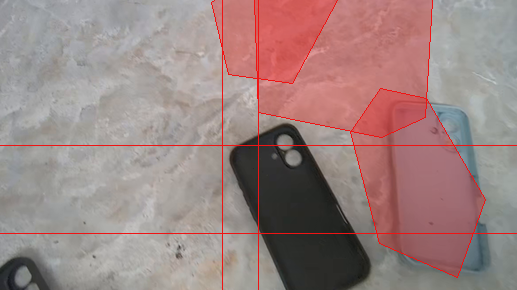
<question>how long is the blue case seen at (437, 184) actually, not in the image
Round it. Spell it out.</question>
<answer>fifteen centimetres</answer>
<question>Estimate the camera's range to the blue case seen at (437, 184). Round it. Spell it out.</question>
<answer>twenty-eight centimetres</answer>
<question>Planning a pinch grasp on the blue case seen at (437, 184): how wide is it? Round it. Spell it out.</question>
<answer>eight centimetres</answer>
